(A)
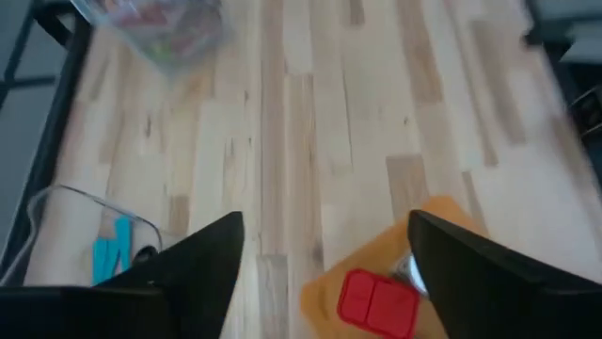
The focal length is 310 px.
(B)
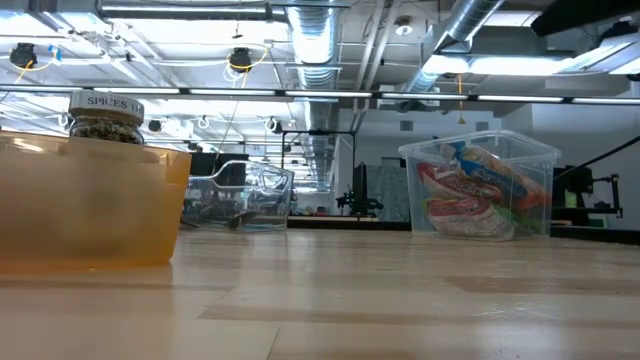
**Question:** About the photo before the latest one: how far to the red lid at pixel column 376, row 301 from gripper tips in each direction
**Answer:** 5.3 centimeters to the right, 13.9 centimeters down and 11.2 centimeters forward to reach the red lid at pixel column 376, row 301.

